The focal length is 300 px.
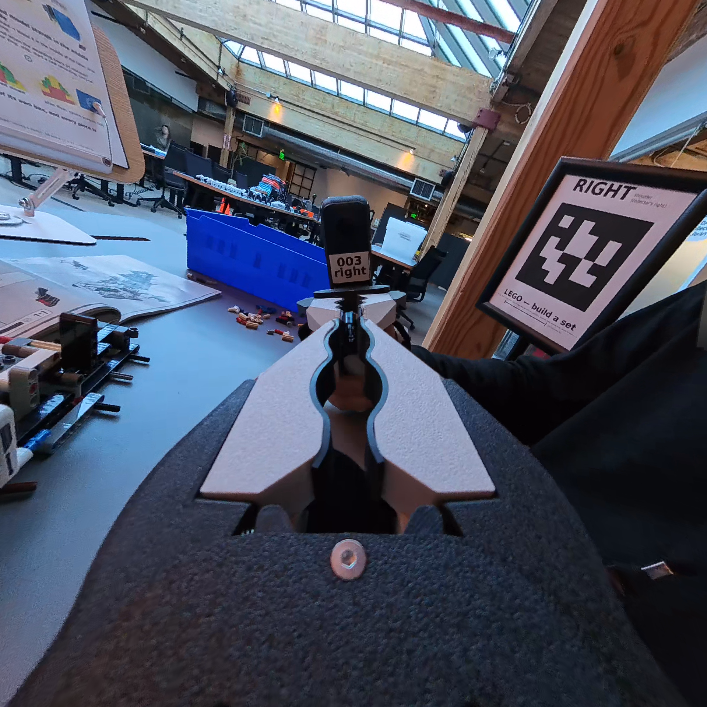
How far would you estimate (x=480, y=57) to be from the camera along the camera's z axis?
4256mm

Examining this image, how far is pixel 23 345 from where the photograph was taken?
0.577 ft

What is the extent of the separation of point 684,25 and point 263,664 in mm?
1101

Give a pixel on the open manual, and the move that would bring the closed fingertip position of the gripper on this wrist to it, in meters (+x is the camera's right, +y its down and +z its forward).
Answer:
[107,283], offset (-0.316, -0.076, 0.228)

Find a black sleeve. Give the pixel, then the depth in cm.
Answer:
(535,382), 38.7 cm

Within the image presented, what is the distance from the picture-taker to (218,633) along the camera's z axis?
4.2 centimetres

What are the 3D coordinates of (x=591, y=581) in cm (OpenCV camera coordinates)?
(4.1, 3.9, 5.1)

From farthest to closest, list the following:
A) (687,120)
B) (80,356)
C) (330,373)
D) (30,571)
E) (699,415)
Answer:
(687,120)
(699,415)
(80,356)
(30,571)
(330,373)

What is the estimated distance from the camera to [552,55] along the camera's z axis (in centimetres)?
339.2

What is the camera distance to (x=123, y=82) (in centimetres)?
48.0

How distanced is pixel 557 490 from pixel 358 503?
166 millimetres

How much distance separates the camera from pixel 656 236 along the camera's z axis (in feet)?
1.433

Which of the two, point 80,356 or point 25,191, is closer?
point 80,356

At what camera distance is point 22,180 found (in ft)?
10.819

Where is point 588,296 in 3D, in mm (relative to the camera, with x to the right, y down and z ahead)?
(398, -96, 502)

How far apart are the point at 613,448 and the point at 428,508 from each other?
291 mm

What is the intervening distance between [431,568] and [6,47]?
0.673 metres

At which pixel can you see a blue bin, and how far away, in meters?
[252,260], 0.515 meters

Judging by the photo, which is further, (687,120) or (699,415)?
(687,120)

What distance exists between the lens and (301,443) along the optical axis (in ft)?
0.245
